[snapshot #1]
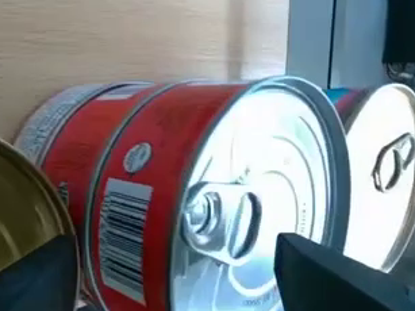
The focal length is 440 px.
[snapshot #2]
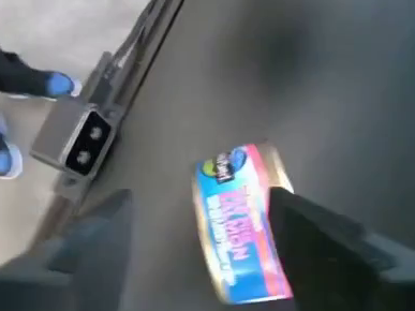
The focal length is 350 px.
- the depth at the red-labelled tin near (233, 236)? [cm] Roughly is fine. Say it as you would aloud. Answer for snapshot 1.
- eleven centimetres
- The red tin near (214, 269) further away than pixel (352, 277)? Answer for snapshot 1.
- yes
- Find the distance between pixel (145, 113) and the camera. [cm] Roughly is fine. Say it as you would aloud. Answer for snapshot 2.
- twenty-six centimetres
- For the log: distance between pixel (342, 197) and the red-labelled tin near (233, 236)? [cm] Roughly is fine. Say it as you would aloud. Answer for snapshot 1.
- five centimetres
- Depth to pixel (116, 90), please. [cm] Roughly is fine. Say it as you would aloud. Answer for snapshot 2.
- twenty-seven centimetres
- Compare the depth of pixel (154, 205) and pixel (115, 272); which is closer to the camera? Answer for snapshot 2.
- pixel (115, 272)
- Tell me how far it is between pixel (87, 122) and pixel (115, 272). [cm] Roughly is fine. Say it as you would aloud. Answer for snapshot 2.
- fifteen centimetres
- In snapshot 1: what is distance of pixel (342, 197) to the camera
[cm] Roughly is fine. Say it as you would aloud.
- fifteen centimetres
